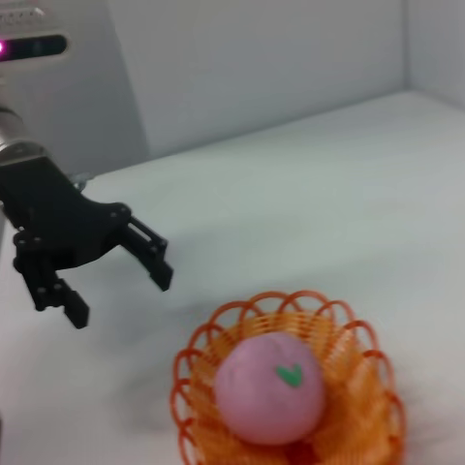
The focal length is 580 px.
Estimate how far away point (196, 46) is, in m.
0.782
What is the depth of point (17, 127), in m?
0.443
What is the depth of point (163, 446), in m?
0.361
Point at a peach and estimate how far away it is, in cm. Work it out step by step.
Pixel: (268, 390)
Endpoints: (258, 335), (280, 444)
Apparent span = √((280 - 258)² + (444 - 335)²) = 111 px
Actual span ≈ 5.9 cm
Distance = focal length · actual span / apparent span = 580 · 5.9 / 111 = 30.8 cm
